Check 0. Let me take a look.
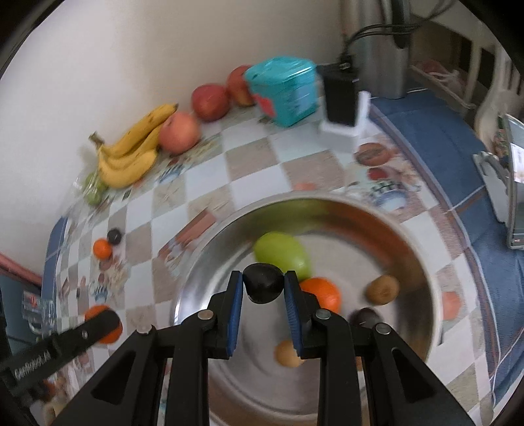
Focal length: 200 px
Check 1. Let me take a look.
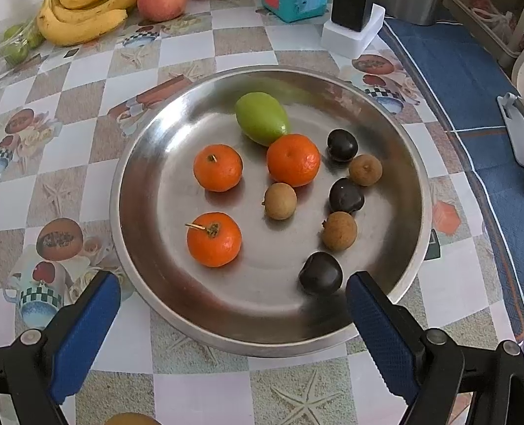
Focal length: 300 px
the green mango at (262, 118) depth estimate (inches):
9.0
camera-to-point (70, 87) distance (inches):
11.7
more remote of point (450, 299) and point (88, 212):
point (88, 212)
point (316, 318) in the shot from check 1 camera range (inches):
7.5
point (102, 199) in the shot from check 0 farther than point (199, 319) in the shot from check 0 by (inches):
11.5
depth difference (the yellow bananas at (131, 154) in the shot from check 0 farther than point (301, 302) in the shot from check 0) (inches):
9.7
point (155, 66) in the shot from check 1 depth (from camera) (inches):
11.9
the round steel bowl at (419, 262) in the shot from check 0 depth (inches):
4.8
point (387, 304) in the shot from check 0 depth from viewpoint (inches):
5.6
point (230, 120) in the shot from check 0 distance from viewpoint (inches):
12.4
